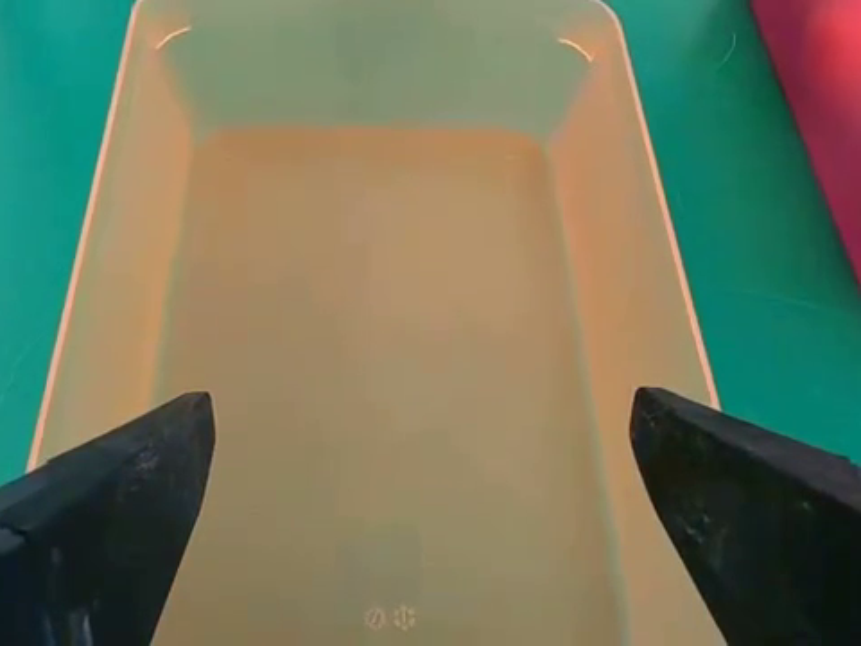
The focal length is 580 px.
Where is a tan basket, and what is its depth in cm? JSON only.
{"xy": [381, 341], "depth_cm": 23.9}
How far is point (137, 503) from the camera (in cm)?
7.8
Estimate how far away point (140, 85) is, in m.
0.217
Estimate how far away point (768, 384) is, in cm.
23.6
